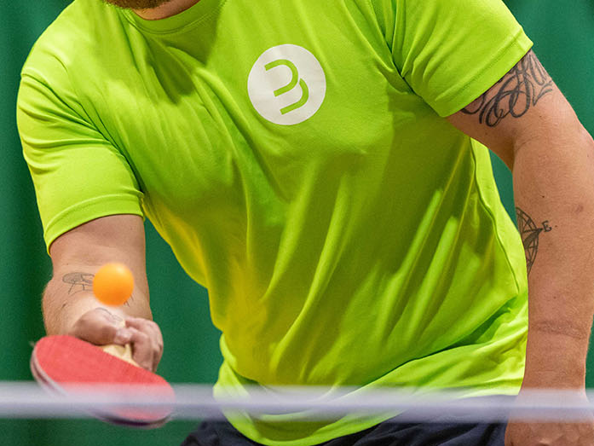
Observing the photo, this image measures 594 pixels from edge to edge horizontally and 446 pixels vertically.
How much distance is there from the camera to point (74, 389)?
409 centimetres

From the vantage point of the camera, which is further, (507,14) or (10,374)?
(10,374)

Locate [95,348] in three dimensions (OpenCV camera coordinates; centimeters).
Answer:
(-26, 16, 435)

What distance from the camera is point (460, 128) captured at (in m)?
5.21

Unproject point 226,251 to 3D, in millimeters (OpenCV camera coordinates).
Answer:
(-118, 48, 5537)

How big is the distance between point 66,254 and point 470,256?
0.73 meters

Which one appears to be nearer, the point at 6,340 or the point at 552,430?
the point at 552,430

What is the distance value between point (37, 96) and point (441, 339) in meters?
0.78

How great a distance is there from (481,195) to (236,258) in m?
0.44

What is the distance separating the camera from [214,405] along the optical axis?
3.80m

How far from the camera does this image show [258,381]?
227 inches

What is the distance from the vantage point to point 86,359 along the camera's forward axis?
14.1 feet

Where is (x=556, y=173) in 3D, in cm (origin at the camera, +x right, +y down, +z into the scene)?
(39, -7, 503)

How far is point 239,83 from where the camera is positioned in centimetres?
535

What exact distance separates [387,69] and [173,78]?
38cm

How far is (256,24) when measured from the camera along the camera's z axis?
5404mm

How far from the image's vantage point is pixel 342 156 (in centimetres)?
526

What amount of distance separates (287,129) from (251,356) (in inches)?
23.0

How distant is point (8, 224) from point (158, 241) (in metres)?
0.51

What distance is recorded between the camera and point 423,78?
5177 millimetres

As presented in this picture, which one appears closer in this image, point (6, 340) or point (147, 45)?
point (147, 45)
